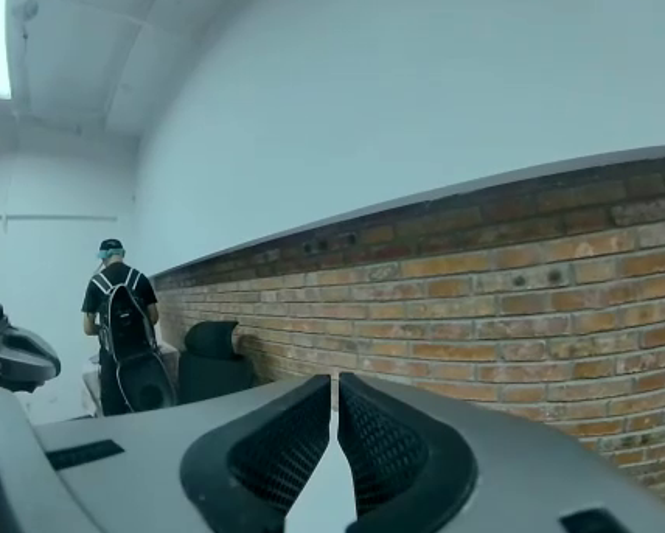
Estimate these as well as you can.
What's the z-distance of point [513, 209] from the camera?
It's roughly 0.474 metres from the lens.

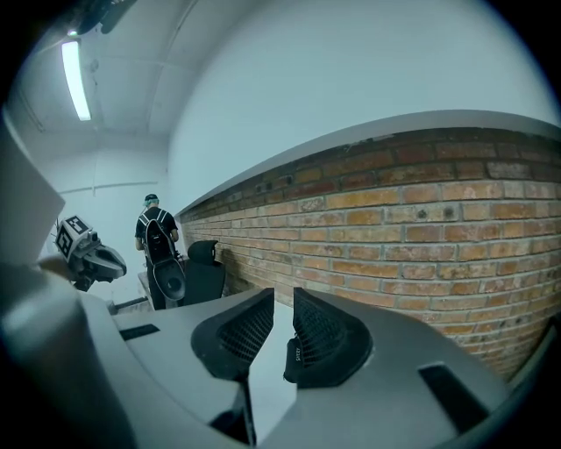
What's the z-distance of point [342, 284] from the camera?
It's roughly 0.457 metres from the lens.

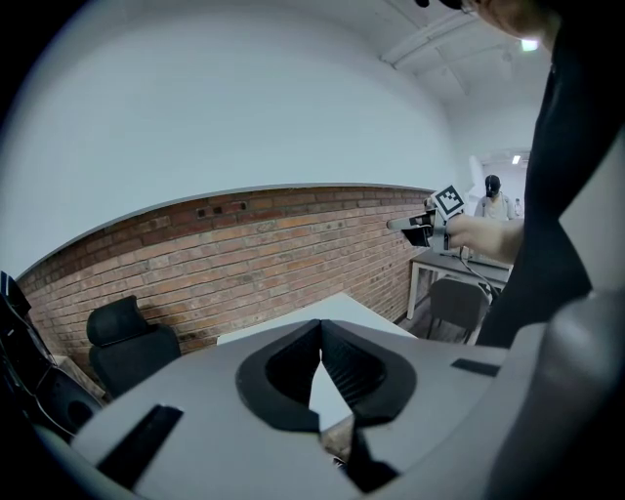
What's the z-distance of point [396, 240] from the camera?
It's roughly 1.208 metres from the lens.

